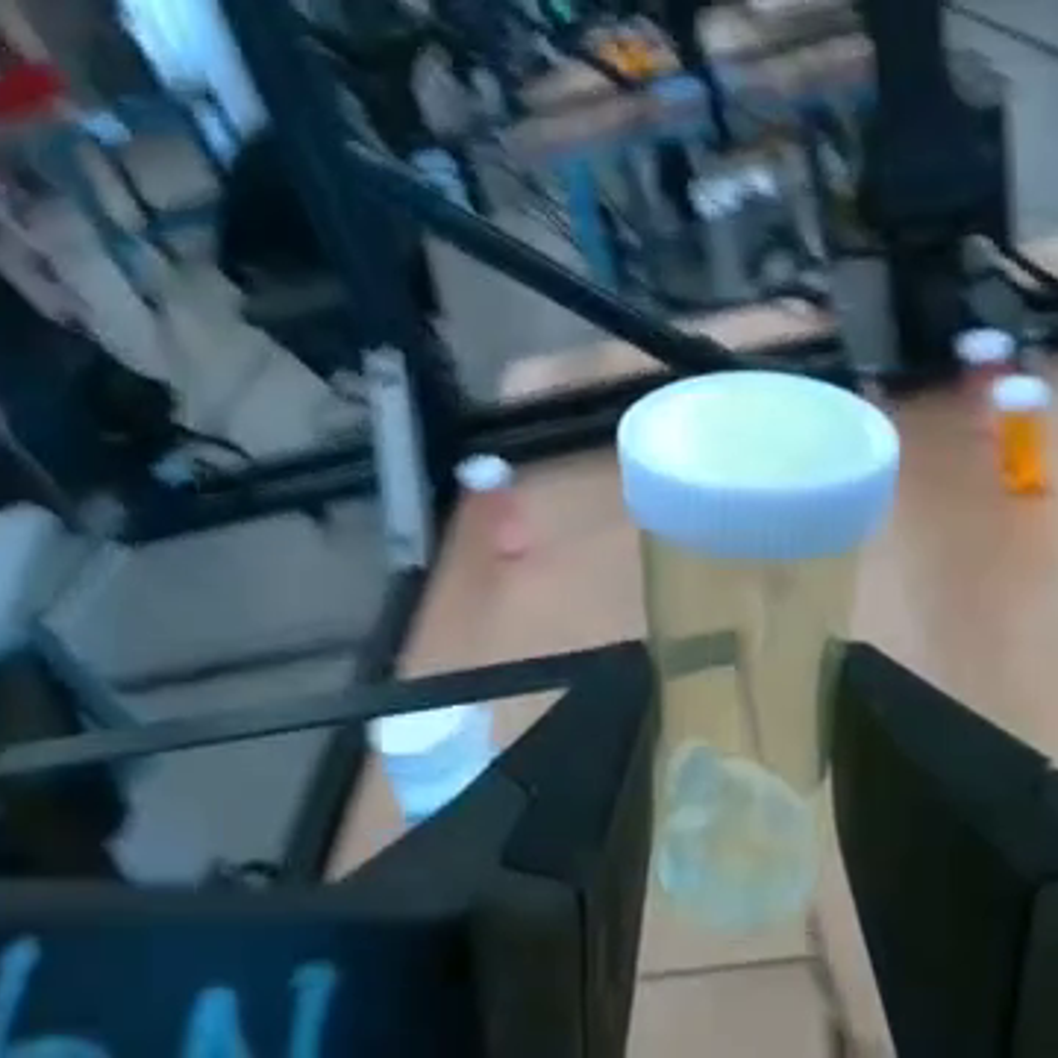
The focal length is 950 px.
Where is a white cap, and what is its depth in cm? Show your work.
Pixel: (759, 454)
Edge pixels: (621, 465), (897, 465)
Apparent size = 897 − 621 = 276 px
Actual size ≈ 2.5 cm
Distance = focal length × actual size ÷ apparent size = 950 × 2.5 ÷ 276 = 8.6 cm
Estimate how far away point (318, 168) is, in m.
0.58
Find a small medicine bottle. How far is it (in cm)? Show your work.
Pixel: (1021, 392)
Edge pixels: (1021, 374), (1021, 492)
Apparent size = 492 − 374 = 118 px
Actual size ≈ 6.6 cm
Distance = focal length × actual size ÷ apparent size = 950 × 6.6 ÷ 118 = 53.1 cm
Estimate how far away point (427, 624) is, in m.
0.57
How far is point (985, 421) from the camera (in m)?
0.59
